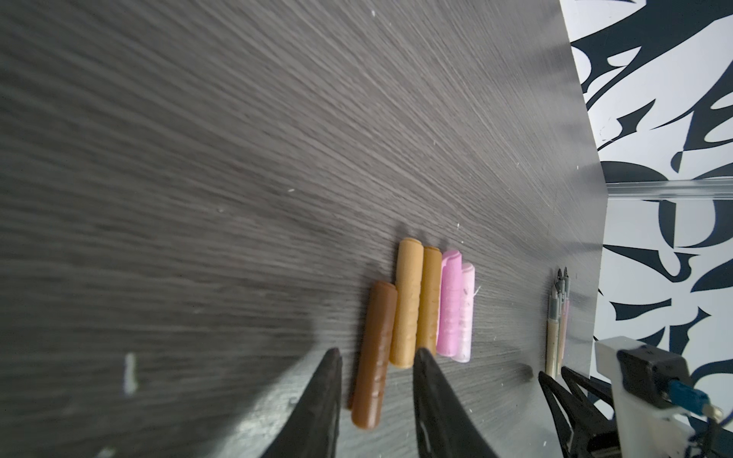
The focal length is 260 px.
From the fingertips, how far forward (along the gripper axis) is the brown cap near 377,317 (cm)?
2.1 centimetres.
